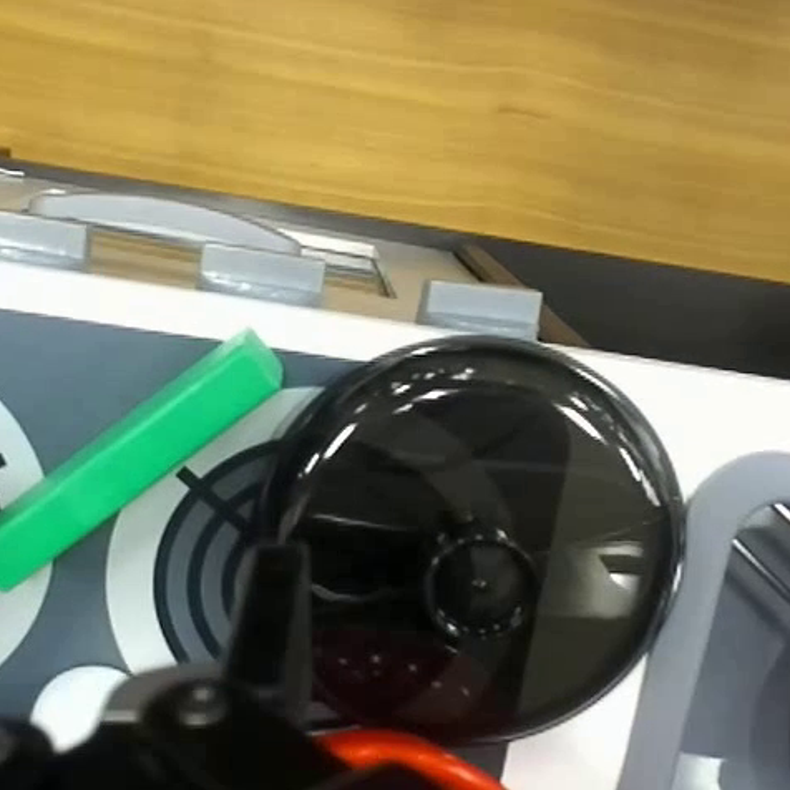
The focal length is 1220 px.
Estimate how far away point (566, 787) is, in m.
0.378
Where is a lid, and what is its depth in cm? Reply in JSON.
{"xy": [473, 493], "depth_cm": 33.6}
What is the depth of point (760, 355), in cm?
87.3
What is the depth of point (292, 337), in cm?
33.2
